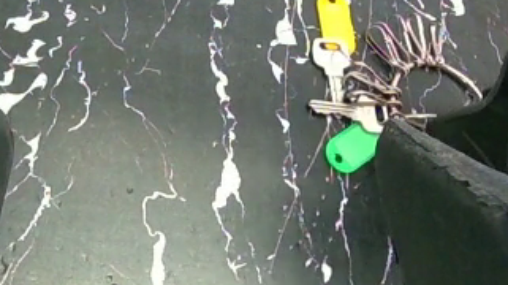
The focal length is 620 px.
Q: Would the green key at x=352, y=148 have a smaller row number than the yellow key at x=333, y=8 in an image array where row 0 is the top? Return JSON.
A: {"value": "no"}
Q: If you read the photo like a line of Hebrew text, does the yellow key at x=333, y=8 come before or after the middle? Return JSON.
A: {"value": "before"}
